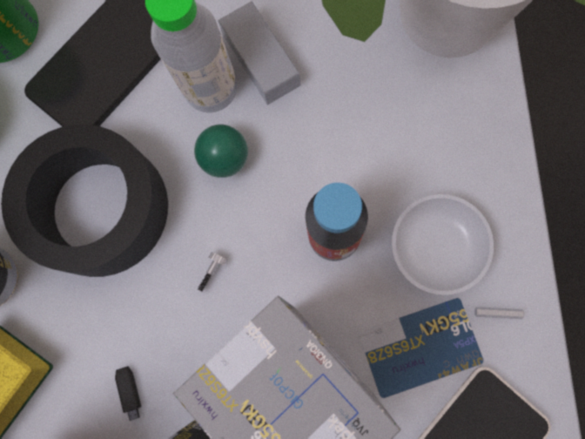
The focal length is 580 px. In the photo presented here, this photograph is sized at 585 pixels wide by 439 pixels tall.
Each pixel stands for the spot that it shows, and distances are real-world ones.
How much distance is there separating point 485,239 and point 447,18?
0.169 m

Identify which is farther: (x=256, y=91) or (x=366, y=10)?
(x=256, y=91)

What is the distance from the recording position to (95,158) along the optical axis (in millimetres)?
480

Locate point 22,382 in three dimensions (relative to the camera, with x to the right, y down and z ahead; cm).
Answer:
(-19.5, 11.8, 43.1)

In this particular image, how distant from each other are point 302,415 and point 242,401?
0.031m

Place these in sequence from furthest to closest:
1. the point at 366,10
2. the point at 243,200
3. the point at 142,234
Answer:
the point at 243,200
the point at 142,234
the point at 366,10

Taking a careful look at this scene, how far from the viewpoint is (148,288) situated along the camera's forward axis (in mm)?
476

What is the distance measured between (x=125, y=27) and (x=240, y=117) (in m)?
0.128

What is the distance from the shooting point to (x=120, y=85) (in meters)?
0.500

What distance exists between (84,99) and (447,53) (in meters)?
0.309

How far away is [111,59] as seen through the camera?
50.5 cm

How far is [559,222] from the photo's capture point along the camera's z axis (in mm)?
1253

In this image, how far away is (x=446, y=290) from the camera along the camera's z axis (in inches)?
17.46

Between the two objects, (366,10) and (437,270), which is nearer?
(366,10)

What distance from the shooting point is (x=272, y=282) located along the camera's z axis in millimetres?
471

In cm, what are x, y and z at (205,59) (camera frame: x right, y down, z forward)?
(-6.1, -11.2, 41.3)

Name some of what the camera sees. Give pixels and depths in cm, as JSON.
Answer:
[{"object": "plug", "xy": [128, 392], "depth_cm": 45.4}, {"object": "bowl", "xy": [442, 244], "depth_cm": 46.5}, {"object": "bottle", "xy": [336, 221], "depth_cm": 36.0}]

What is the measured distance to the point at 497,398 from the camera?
0.437 meters
